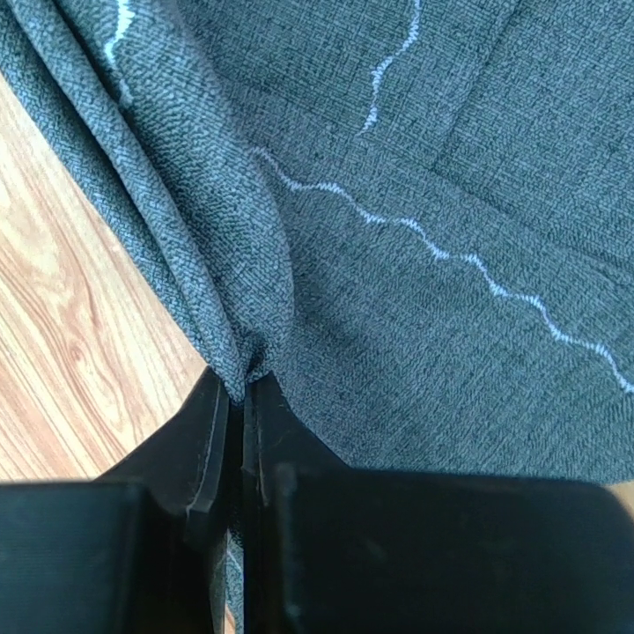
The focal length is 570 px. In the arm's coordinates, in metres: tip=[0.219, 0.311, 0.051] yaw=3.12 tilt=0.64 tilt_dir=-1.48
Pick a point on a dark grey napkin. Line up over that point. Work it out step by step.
Dark grey napkin: at (499, 158)
Where the gripper would land: (243, 339)
Gap right in the picture ≈ 0.074 m
Gap up in the picture ≈ 0.057 m
Picture right, in the arm's axes = (cos(yaw), sin(yaw)) = (cos(3.12), sin(3.12)) = (-1.000, 0.022)
Picture up, in the arm's axes = (-sin(yaw), cos(yaw)) = (-0.022, -1.000)
Move = gap right × picture right + gap up × picture up = 0.074 × (-1.000, 0.022) + 0.057 × (-0.022, -1.000) = (-0.075, -0.055) m
New position = tip + move = (0.219, 0.311) + (-0.075, -0.055) = (0.144, 0.256) m
Length of the move = √((-0.075)² + (-0.055)²) = 0.093 m
Already lined up (within 0.02 m)? 0.093 ≥ 0.02, so no
